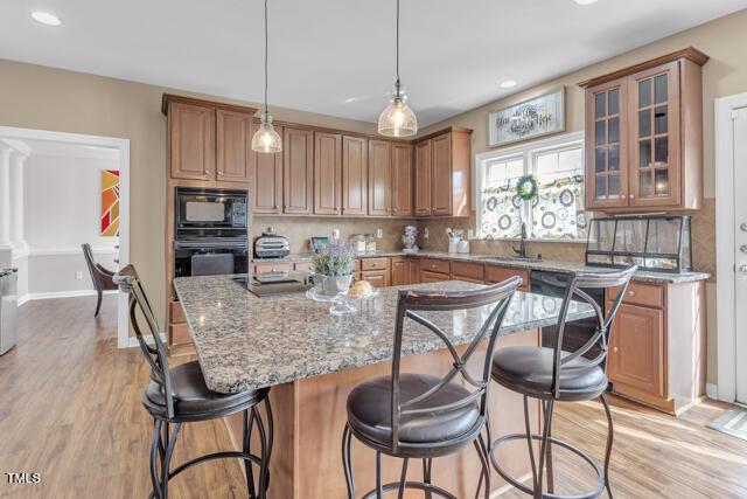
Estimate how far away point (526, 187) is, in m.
4.078
